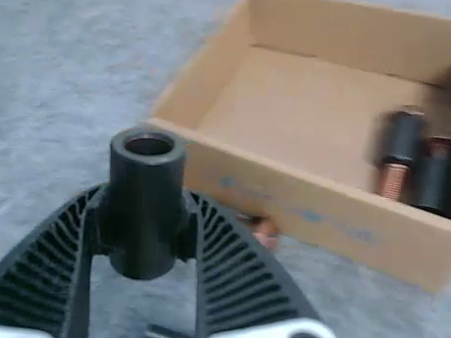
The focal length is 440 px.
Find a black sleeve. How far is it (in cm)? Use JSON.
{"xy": [140, 193], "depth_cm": 10.6}
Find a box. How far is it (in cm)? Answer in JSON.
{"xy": [305, 206], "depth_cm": 20.9}
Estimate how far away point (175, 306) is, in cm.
21.5
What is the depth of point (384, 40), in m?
0.293
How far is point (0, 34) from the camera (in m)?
0.413
